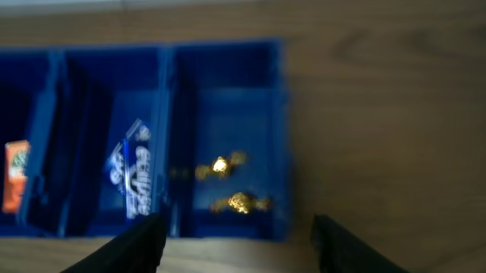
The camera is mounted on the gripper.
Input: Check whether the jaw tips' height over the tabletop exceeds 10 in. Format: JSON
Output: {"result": false}
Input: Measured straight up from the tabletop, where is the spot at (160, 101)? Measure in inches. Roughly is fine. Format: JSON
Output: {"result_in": 3}
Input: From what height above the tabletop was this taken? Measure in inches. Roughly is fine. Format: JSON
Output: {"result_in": 10}
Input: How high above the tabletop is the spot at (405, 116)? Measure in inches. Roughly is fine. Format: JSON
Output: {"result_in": 0}
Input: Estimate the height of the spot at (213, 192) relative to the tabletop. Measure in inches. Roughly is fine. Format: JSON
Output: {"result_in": 0}
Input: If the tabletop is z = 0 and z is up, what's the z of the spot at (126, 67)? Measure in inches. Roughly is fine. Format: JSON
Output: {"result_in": 2}
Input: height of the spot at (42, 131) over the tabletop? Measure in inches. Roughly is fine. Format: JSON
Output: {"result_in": 3}
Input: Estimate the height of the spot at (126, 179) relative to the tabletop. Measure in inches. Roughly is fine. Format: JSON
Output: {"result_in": 1}
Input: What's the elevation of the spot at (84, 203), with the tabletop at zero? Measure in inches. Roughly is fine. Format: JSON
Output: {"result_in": 1}
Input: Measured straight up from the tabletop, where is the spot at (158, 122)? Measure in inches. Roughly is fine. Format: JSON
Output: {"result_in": 3}
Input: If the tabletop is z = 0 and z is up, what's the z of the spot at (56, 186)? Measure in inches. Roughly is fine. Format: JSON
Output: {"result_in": 2}
